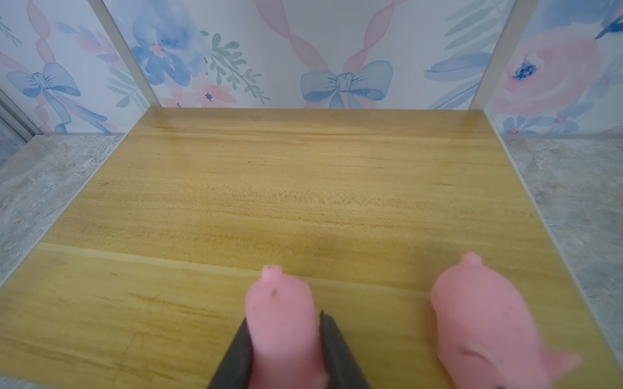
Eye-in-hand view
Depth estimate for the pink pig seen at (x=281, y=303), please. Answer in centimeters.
approximately 8.3 cm

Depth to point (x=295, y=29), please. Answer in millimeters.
approximately 353 mm

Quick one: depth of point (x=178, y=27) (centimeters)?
approximately 35.4 cm

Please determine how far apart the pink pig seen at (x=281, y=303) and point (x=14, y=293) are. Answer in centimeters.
approximately 16.0 cm

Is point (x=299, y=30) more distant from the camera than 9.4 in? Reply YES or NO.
YES

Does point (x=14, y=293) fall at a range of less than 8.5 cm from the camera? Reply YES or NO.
NO

